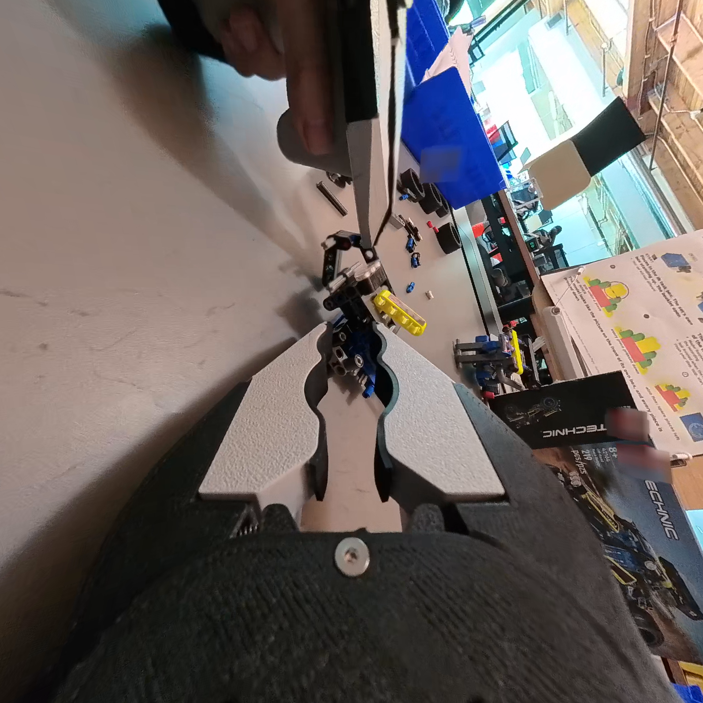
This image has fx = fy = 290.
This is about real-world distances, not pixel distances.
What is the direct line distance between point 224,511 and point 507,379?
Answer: 35.6 cm
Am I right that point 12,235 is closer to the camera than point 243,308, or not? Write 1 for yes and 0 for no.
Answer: 1
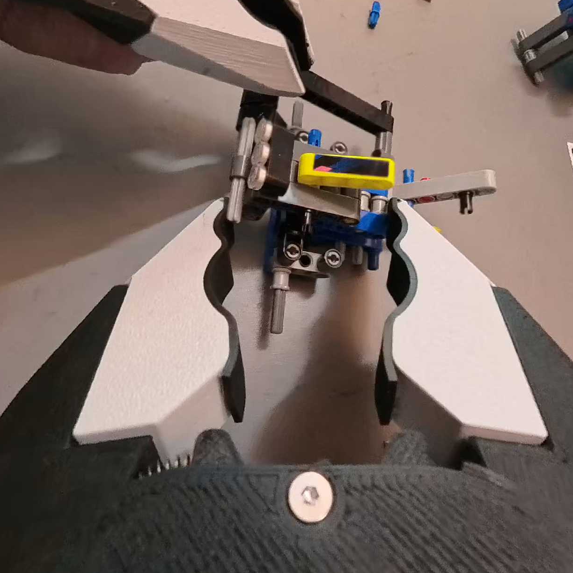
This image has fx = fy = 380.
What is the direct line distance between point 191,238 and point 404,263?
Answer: 5.9 cm
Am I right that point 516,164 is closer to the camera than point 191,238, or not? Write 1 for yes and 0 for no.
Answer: 0
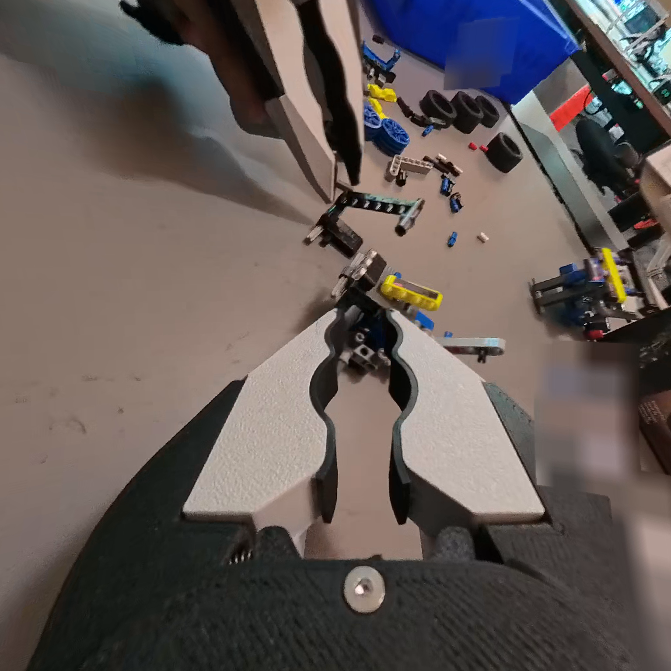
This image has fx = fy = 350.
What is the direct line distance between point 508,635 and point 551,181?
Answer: 61.6 cm
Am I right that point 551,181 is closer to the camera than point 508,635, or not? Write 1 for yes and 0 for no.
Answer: 0
